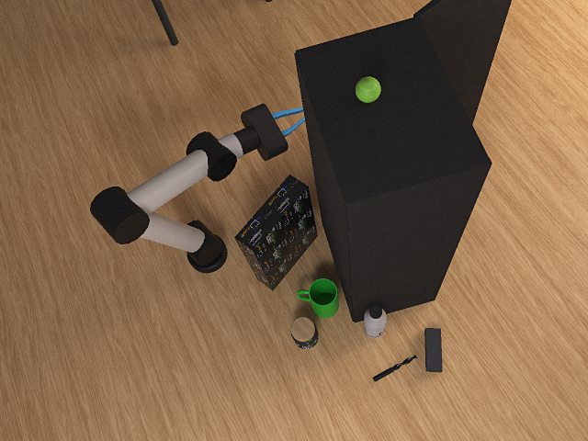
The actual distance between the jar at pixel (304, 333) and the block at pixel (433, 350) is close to 0.3 m.
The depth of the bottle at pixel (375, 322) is 1.2 m.
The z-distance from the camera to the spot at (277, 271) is 1.4 m.
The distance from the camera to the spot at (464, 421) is 1.2 m.
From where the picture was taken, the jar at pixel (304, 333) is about 1.3 m away.
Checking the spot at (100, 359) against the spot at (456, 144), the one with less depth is the spot at (456, 144).
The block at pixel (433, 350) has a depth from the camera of 1.3 m.
